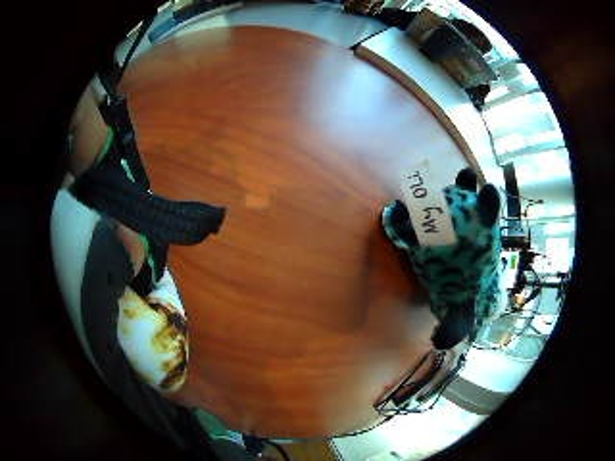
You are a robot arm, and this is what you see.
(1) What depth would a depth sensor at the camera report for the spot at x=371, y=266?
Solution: 4.1 in
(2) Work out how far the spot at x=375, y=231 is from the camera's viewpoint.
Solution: 4.2 in
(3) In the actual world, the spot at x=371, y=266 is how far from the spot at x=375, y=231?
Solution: 1.1 in
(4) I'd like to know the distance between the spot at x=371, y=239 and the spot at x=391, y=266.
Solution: 1.3 in
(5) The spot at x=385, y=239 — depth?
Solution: 4.3 in
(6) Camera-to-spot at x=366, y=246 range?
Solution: 4.1 in
